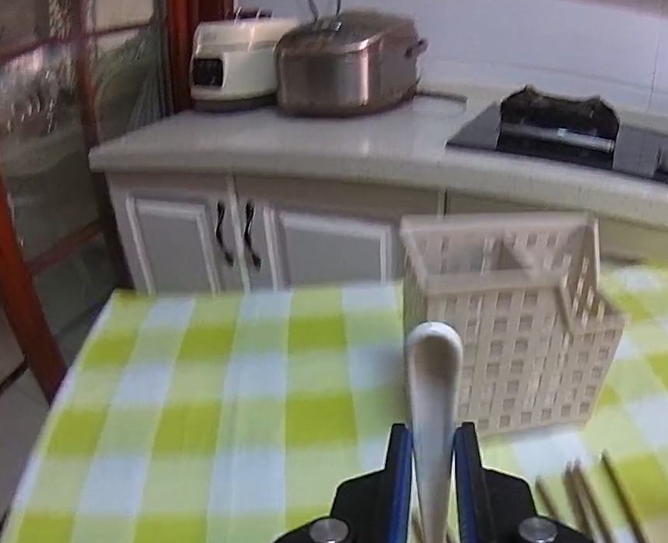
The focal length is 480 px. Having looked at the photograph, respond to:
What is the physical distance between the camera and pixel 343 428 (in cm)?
35.9

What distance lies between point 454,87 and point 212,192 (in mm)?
654

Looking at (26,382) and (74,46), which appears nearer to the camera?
(74,46)

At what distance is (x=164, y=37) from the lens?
125.6 cm

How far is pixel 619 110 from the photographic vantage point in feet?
3.127

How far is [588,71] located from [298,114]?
68.2cm

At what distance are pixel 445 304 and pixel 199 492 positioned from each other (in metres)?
0.221

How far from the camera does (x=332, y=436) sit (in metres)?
0.354

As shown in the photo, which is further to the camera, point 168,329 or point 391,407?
point 168,329

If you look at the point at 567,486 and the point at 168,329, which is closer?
the point at 567,486

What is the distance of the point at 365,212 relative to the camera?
759 millimetres

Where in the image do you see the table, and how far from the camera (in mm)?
[187,400], 400 mm

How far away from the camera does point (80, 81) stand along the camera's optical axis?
104.5cm

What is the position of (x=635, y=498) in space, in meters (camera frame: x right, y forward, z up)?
(0.208, 0.262, -0.159)

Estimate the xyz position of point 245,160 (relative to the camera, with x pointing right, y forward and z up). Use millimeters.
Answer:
(-152, 787, 186)

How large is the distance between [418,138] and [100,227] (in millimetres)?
918

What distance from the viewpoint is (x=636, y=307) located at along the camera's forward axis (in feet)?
1.528

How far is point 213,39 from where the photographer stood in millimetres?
1011
